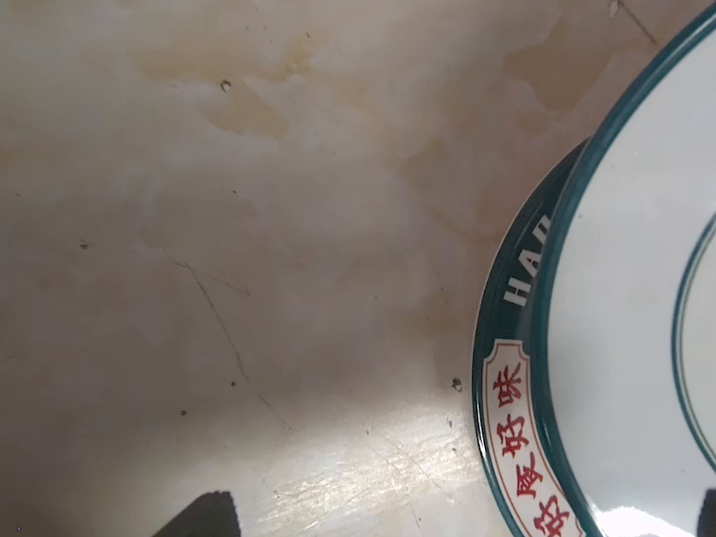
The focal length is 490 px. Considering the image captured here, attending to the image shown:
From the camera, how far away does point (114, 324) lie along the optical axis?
18.2cm

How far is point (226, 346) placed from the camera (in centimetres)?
18.1

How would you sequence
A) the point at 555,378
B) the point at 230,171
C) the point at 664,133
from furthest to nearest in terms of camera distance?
the point at 230,171
the point at 555,378
the point at 664,133

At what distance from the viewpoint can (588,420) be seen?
12.1 cm

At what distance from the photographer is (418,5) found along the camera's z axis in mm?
172

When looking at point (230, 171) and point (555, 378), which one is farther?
point (230, 171)

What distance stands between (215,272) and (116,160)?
4.6cm

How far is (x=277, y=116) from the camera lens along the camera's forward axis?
176 millimetres

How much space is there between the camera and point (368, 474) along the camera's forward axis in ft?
0.59

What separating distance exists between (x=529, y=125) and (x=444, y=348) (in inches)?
3.24

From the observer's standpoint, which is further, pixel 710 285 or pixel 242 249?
pixel 242 249

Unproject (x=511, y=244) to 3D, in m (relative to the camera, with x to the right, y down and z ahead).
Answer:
(0.052, -0.008, 0.159)

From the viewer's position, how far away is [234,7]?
17.5 centimetres

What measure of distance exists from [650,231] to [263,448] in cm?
14.1

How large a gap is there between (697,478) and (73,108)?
21.3 centimetres

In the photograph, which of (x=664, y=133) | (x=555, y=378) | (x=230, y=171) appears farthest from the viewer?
(x=230, y=171)

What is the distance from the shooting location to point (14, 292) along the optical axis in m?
0.18

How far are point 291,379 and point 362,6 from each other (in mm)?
124

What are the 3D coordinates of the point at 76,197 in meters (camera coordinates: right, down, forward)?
(-0.088, -0.022, 0.181)

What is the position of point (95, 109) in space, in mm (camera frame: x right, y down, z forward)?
(-82, -49, 179)

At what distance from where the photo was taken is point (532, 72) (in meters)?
0.17

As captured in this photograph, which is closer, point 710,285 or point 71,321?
point 710,285

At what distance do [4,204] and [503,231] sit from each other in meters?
0.16
